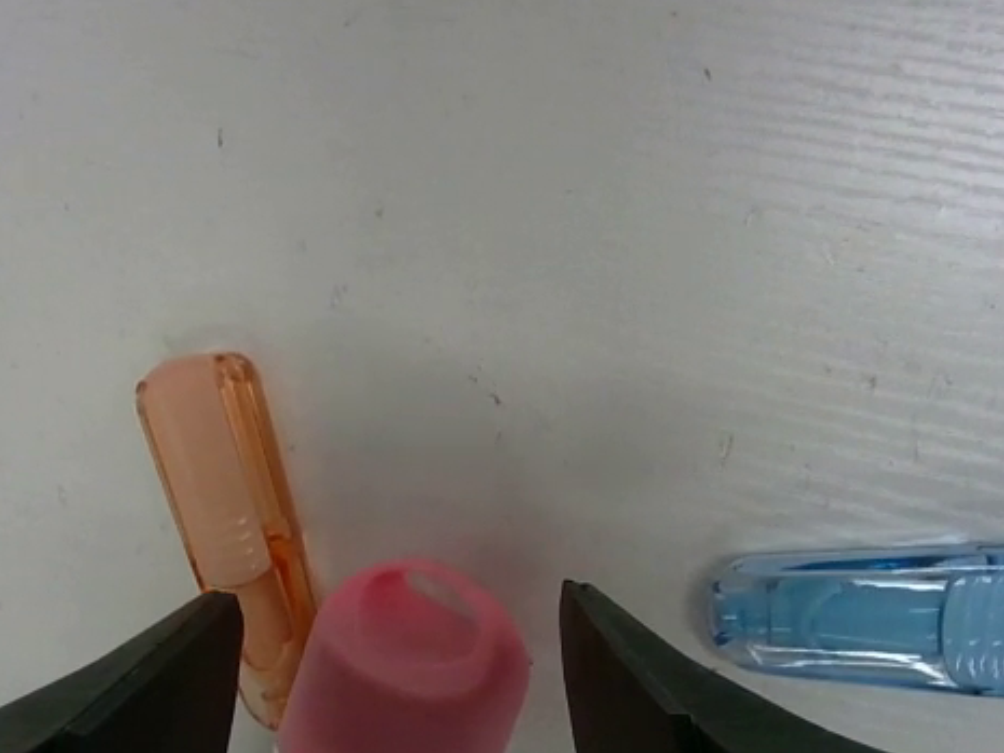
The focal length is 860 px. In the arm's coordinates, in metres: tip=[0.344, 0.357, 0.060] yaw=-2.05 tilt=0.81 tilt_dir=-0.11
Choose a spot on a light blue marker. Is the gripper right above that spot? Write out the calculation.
Light blue marker: at (920, 622)
Going straight down, the gripper lands at: (416, 595)
Error right in the picture ≈ 0.084 m
Error up in the picture ≈ 0.000 m
Picture right, in the arm's axes = (cos(yaw), sin(yaw)) = (cos(-2.05), sin(-2.05)) = (-0.461, -0.887)
Picture up, in the arm's axes = (-sin(yaw), cos(yaw)) = (0.887, -0.461)
Move = error right * picture right + error up * picture up = 0.084 * (-0.461, -0.887) + 0.000 * (0.887, -0.461) = (-0.039, -0.075) m
Target = tip + move = (0.344, 0.357) + (-0.039, -0.075) = (0.305, 0.282) m
Distance to move = sqrt((-0.039)^2 + (-0.075)^2) = 0.085 m
Lined up (within 0.02 m)? 0.085 >= 0.02, so no
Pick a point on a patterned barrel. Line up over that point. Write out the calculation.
Patterned barrel: at (400, 672)
Going straight down, the gripper lands at: (416, 595)
Error right in the picture ≈ 0.001 m
Error up in the picture ≈ -0.011 m
Picture right, in the arm's axes = (cos(yaw), sin(yaw)) = (cos(-2.05), sin(-2.05)) = (-0.461, -0.887)
Picture up, in the arm's axes = (-sin(yaw), cos(yaw)) = (0.887, -0.461)
Move = error right * picture right + error up * picture up = 0.001 * (-0.461, -0.887) + (-0.011) * (0.887, -0.461) = (-0.010, 0.004) m
Target = tip + move = (0.344, 0.357) + (-0.010, 0.004) = (0.334, 0.361) m
Distance to move = sqrt((-0.010)^2 + 0.004^2) = 0.011 m
Lined up already (within 0.02 m)? 0.011 < 0.02, so yes
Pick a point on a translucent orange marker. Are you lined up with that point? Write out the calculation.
Translucent orange marker: at (225, 497)
Going straight down, the gripper lands at: (416, 595)
Error right in the picture ≈ -0.046 m
Error up in the picture ≈ 0.014 m
Picture right, in the arm's axes = (cos(yaw), sin(yaw)) = (cos(-2.05), sin(-2.05)) = (-0.461, -0.887)
Picture up, in the arm's axes = (-sin(yaw), cos(yaw)) = (0.887, -0.461)
Move = error right * picture right + error up * picture up = -0.046 * (-0.461, -0.887) + 0.014 * (0.887, -0.461) = (0.034, 0.034) m
Target = tip + move = (0.344, 0.357) + (0.034, 0.034) = (0.378, 0.391) m
Distance to move = sqrt(0.034^2 + 0.034^2) = 0.048 m
Lined up (within 0.02 m)? 0.048 >= 0.02, so no
